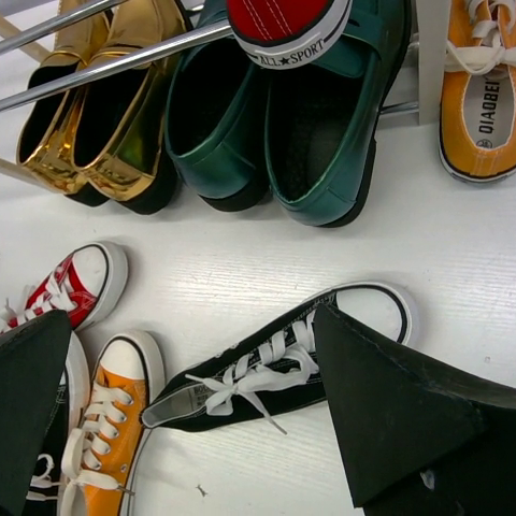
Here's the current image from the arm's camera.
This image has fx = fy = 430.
Sweeping your gaze from the left side of the picture, which of the orange shoe located at (496, 45) or the red shoe located at (281, 32) would you notice earlier? Answer in JSON. Answer: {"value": "the red shoe"}
Assuming identical actual sizes, which would cover fewer pixels: the red shoe located at (281, 32) or the black shoe located at (271, 370)? Answer in JSON. Answer: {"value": "the black shoe"}
Rotating the picture 90 degrees counterclockwise, which would sit farther left, the black shoe located at (271, 370) or the red shoe located at (281, 32)? Answer in JSON. Answer: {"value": "the red shoe"}
In this photo, which way should my eyes move to go from the black shoe located at (271, 370) to the orange shoe located at (496, 45), right or left? Answer in JSON. Answer: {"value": "right"}
